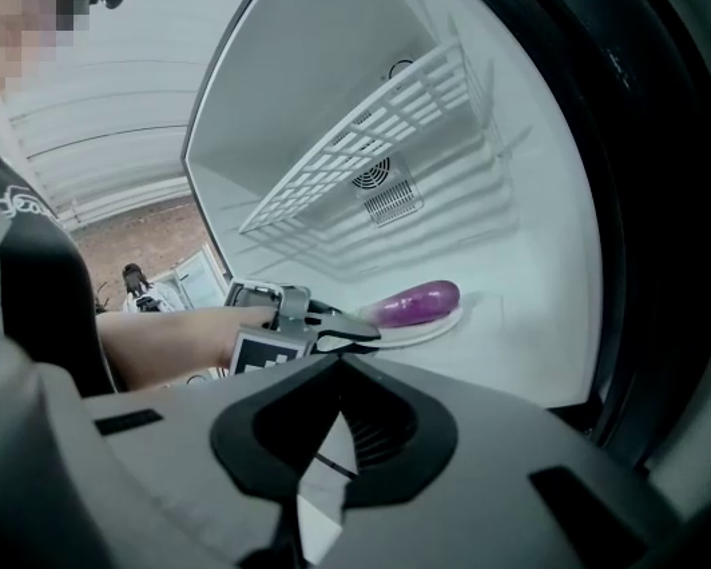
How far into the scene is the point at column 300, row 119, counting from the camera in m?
Its depth is about 0.268 m.
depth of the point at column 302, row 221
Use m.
0.398 m, roughly.
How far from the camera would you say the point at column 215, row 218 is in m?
About 0.274 m from the camera.
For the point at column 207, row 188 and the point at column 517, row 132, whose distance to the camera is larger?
The point at column 207, row 188 is further.
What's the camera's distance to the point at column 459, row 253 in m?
Its depth is about 0.293 m.
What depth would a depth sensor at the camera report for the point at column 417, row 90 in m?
Looks like 0.115 m.
